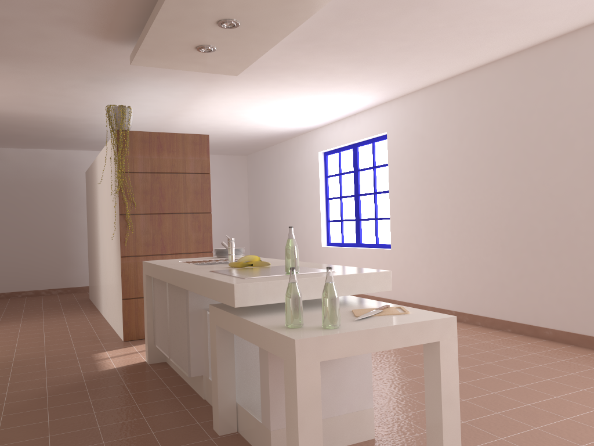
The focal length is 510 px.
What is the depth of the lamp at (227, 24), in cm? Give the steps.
Opposite edges: (217, 23), (240, 23)
Actual span ≈ 14.8 cm
Apparent span = 240 − 217 = 23 px
Distance = focal length × actual span ÷ apparent span = 510 × 14.8 ÷ 23 = 328.2 cm
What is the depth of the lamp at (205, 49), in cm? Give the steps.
Opposite edges: (195, 48), (216, 48)
Actual span ≈ 15.0 cm
Apparent span = 216 − 195 = 21 px
Distance = focal length × actual span ÷ apparent span = 510 × 15.0 ÷ 21 = 364.3 cm
